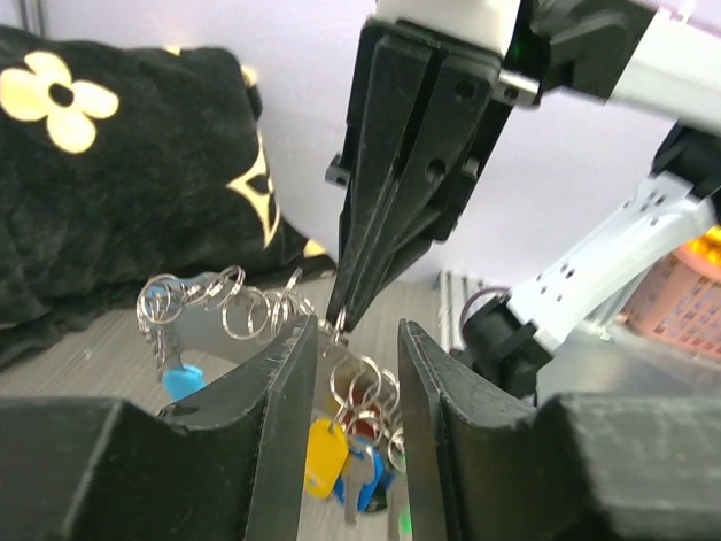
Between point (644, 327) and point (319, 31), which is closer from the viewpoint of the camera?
point (319, 31)

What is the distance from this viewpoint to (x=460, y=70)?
17.6 centimetres

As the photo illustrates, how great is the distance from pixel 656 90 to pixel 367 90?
24.4cm

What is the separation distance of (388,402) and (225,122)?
1.593ft

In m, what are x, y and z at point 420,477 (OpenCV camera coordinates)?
(0.013, 0.046, 0.099)

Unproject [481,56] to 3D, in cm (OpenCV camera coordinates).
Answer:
(4.9, -8.6, 18.1)

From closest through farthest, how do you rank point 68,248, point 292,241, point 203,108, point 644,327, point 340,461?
point 340,461 < point 68,248 < point 203,108 < point 292,241 < point 644,327

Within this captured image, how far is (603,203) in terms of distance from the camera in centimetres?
72.5

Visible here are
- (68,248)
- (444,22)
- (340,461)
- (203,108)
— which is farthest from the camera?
(203,108)

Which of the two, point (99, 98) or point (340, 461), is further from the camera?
point (99, 98)

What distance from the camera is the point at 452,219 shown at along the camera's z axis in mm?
241

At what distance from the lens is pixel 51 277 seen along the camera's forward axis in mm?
446

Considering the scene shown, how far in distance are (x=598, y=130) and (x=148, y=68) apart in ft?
2.042

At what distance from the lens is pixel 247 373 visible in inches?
3.73

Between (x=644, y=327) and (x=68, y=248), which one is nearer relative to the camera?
(x=68, y=248)

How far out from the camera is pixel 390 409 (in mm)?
201

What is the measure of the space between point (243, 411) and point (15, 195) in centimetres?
44.0

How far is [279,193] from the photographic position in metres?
0.781

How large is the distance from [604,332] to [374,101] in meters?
0.743

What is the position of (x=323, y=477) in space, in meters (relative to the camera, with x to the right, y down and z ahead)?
(-0.017, 0.097, 0.209)

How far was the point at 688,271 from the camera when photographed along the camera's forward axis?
0.707 m

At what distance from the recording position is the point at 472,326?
487 mm
